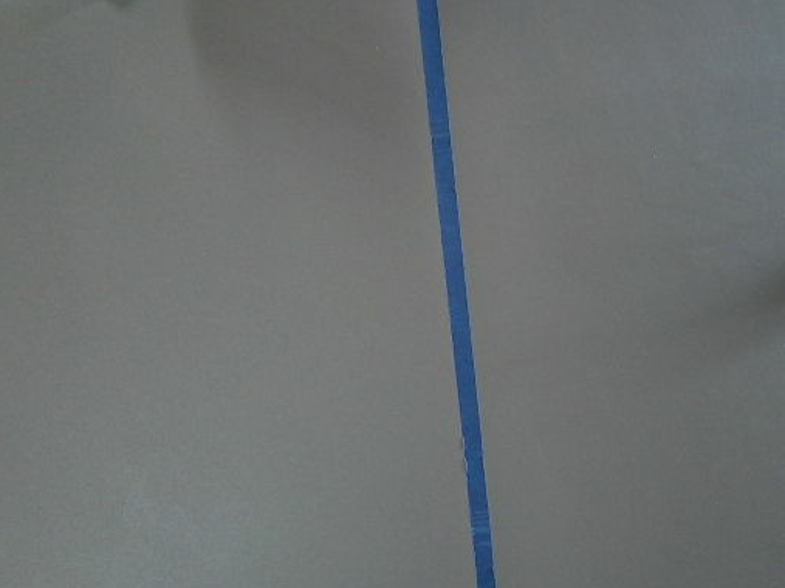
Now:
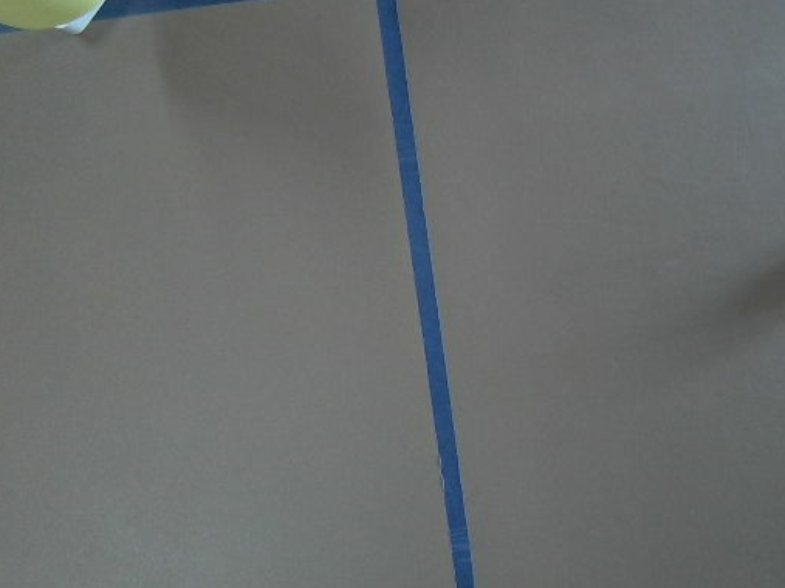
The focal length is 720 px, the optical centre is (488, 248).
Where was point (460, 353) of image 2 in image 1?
[487, 335]
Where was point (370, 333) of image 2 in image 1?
[397, 311]
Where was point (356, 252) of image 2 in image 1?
[385, 229]
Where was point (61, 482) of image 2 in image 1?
[79, 452]
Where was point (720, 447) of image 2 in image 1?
[748, 438]
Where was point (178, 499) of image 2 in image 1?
[197, 473]
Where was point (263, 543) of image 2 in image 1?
[282, 521]
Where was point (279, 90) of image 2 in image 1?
[312, 61]
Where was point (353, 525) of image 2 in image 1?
[373, 505]
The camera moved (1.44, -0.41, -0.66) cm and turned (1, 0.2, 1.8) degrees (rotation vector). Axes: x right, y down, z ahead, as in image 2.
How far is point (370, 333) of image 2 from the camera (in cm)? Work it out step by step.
Same point in image 1: (397, 311)
Lens distortion: small
With the camera's turn undone = (397, 311) rotated by (-1, -0.2, -1.8) degrees = (397, 327)
Shift in x = 397 − 370 = 27 px
Pixels from centre = 397 − 488 = -91 px
Depth = (focal length × move right − pixels from centre × move ahead) / shift = (720 × 1.44 − (-91) × (-0.66)) / 27 = (1036.8 − 60.06) / 27 = 976.74 / 27 = 36.2 cm
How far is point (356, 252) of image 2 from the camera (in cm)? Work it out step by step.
Same point in image 1: (385, 229)
Lens distortion: small
With the camera's turn undone = (385, 229) rotated by (-1, -0.2, -1.8) degrees = (382, 245)
Shift in x = 382 − 356 = 26 px
Pixels from centre = 382 − 488 = -106 px
Depth = (focal length × move right − pixels from centre × move ahead) / shift = (720 × 1.44 − (-106) × (-0.66)) / 26 = (1036.8 − 69.96) / 26 = 966.84 / 26 = 37.2 cm
